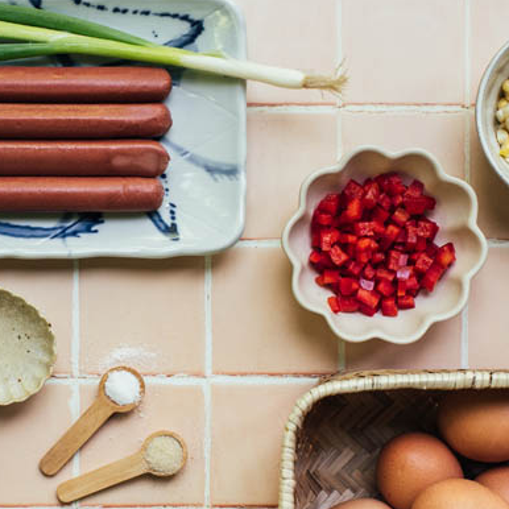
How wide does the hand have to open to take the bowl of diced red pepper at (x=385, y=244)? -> 10.7 centimeters
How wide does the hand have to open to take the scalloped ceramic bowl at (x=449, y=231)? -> 10.7 centimeters
